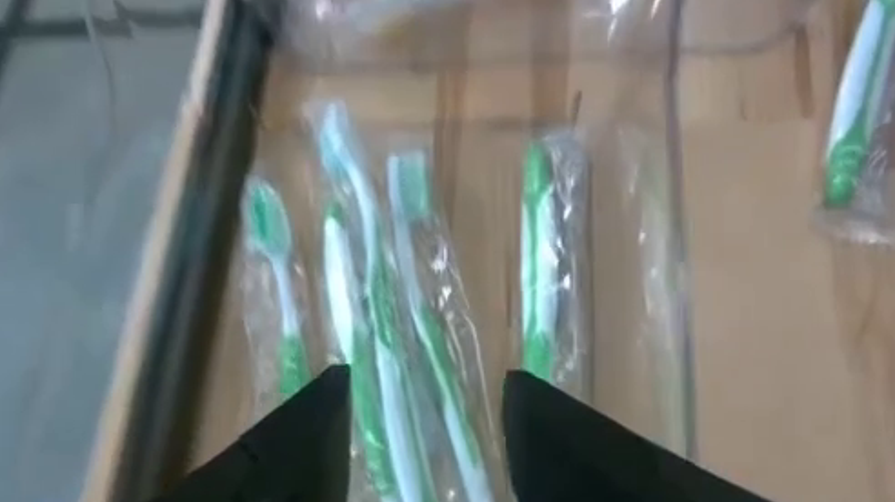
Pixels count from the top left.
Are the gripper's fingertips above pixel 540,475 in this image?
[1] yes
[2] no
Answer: [1] yes
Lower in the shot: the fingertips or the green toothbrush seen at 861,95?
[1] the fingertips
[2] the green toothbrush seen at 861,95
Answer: [1] the fingertips
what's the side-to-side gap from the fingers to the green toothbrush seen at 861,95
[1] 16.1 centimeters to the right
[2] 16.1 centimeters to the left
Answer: [1] 16.1 centimeters to the right
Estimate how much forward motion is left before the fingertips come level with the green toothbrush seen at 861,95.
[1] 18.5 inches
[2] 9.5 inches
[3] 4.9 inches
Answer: [3] 4.9 inches
